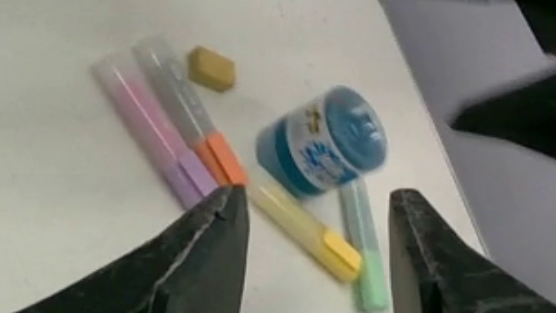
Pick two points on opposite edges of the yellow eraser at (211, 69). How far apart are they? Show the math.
Physical span ≈ 3.5 cm
Edges: (190, 60), (234, 80)
Apparent span = √((234 - 190)² + (80 - 60)²) = 48 px
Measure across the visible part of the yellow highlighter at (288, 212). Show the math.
Physical span ≈ 10.5 cm
Edges: (252, 180), (357, 274)
Apparent span = √((357 - 252)² + (274 - 180)²) = 141 px
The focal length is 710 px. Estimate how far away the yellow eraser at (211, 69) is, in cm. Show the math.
Depth = focal length × physical span / apparent span = 710 × 3.5 / 48 = 51.8 cm
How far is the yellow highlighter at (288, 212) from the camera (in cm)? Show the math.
Depth = focal length × physical span / apparent span = 710 × 10.5 / 141 = 52.9 cm
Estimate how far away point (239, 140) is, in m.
0.50
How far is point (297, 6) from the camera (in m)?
0.63
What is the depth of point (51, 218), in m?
0.36
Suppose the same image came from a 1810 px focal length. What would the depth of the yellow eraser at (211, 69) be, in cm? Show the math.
Depth = focal length × physical span / apparent span = 1810 × 3.5 / 48 = 132.0 cm
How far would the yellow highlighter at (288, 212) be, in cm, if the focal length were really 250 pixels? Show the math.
Depth = focal length × physical span / apparent span = 250 × 10.5 / 141 = 18.6 cm
